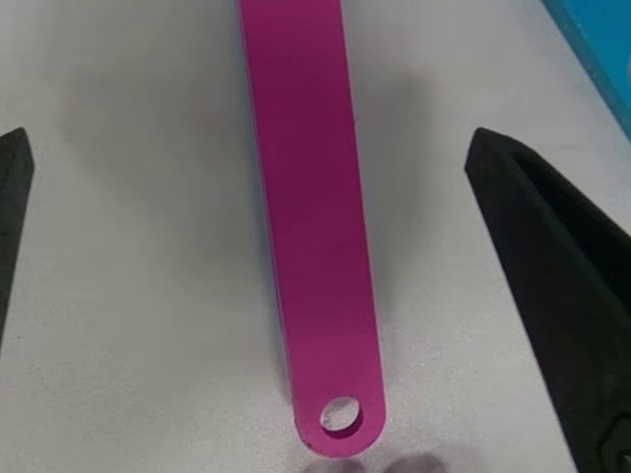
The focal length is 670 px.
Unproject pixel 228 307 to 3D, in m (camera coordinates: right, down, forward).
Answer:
(-0.020, 0.016, 0.150)

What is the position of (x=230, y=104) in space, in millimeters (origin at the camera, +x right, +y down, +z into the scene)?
(-18, -28, 141)

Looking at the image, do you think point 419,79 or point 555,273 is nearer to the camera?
point 555,273

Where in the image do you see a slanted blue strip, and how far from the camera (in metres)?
(630, 43), 0.157 metres

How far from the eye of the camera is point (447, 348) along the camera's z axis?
0.546ft

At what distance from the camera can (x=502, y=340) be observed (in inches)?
6.69

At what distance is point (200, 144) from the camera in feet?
0.462

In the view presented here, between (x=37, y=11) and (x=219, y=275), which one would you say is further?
(x=219, y=275)

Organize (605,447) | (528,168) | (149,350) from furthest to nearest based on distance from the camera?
(149,350)
(528,168)
(605,447)

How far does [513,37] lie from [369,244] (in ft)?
0.185

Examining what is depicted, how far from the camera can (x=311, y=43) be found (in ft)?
0.442

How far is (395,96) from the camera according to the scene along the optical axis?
151mm

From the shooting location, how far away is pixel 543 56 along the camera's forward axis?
15.9 cm

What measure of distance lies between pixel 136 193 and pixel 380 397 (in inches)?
2.74

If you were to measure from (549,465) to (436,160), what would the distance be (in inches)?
3.24

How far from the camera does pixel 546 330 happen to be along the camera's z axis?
106 mm

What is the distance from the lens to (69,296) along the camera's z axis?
13.9 cm

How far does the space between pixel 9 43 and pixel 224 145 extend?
5.0 centimetres
